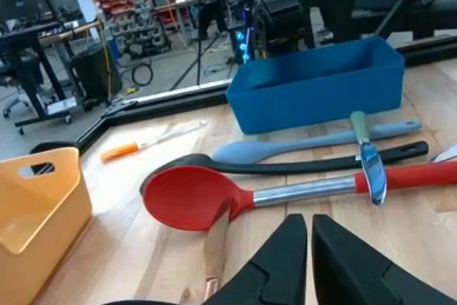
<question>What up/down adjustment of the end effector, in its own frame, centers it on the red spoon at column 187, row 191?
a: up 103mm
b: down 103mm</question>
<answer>b</answer>
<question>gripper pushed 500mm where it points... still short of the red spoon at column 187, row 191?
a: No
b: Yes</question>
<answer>a</answer>
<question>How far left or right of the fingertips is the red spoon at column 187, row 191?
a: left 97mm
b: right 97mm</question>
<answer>a</answer>
